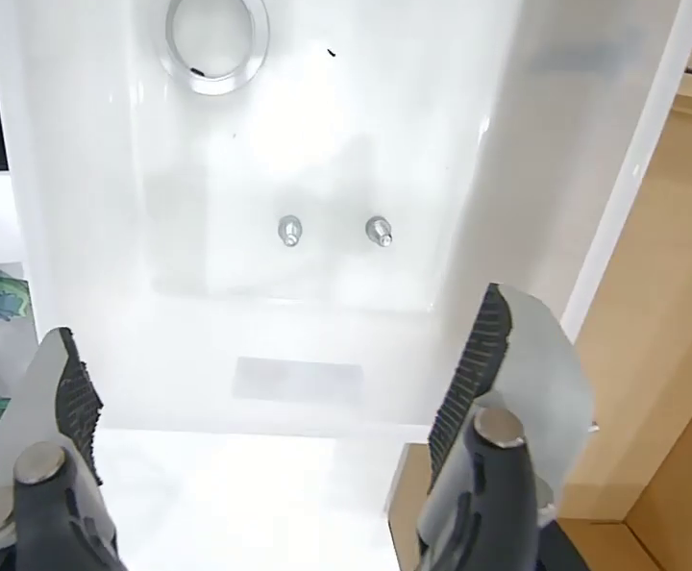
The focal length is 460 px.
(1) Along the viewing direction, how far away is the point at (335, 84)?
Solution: 8.7 inches.
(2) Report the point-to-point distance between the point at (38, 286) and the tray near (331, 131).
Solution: It comes to 5.8 inches.
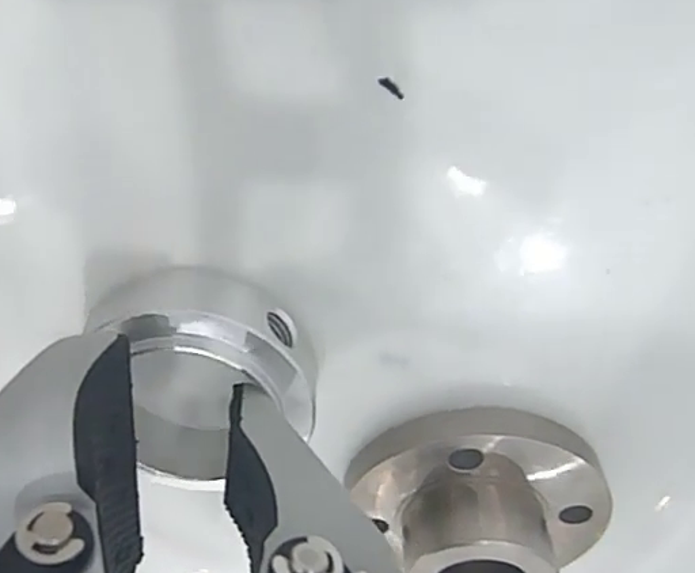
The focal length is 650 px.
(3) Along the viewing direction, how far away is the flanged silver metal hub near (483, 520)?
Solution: 5.2 inches.
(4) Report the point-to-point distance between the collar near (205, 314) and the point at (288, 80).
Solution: It comes to 1.6 inches.
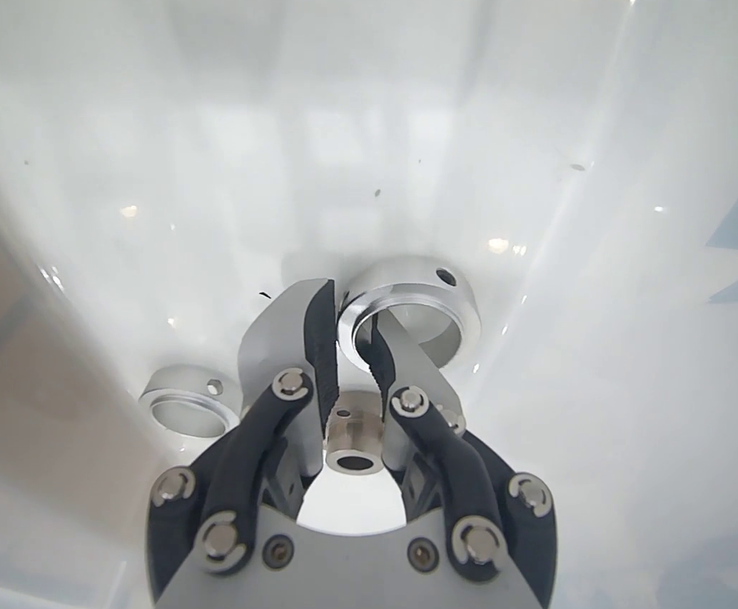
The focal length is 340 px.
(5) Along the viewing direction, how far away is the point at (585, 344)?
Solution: 5.6 inches.
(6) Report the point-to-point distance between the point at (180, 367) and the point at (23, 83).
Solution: It comes to 4.6 inches.
